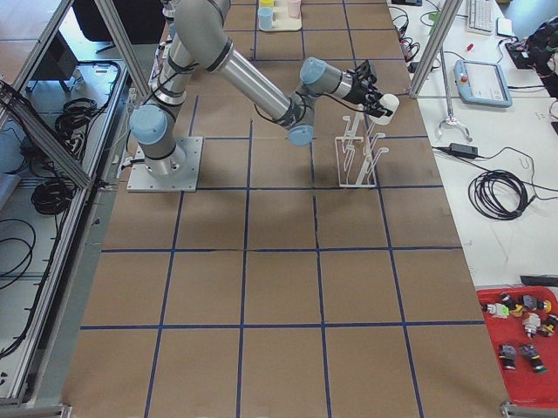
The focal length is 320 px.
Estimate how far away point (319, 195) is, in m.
1.162
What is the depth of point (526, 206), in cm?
120.9
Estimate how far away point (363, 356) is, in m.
0.902
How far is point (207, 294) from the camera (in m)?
0.989
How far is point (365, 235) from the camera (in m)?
1.083
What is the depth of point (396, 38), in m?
1.634
